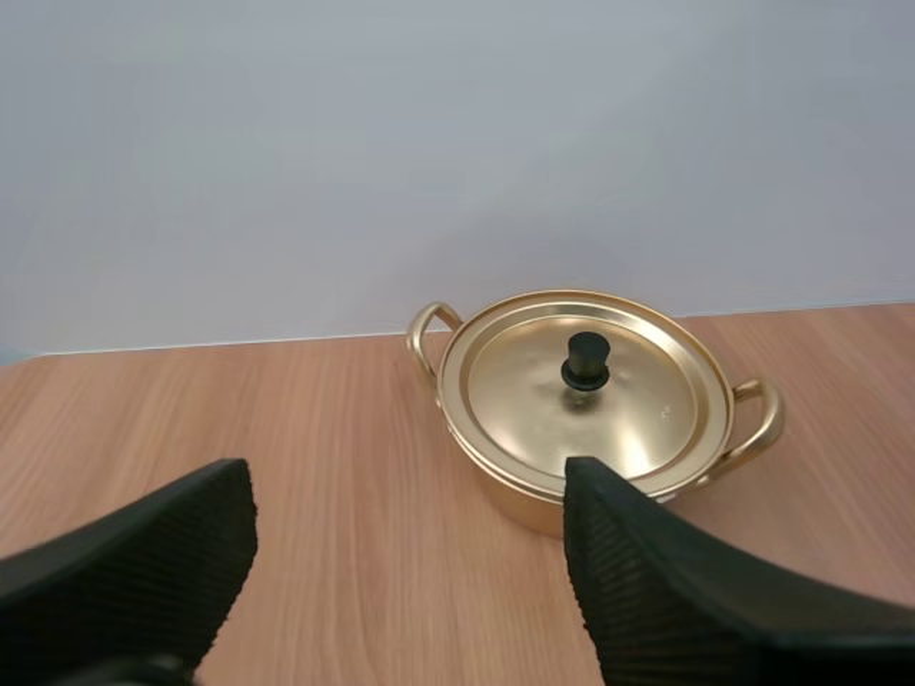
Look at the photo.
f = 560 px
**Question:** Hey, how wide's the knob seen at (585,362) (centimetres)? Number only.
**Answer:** 2.3

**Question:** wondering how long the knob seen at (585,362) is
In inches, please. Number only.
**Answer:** 1.3

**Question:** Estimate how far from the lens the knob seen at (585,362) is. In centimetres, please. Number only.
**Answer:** 30.8

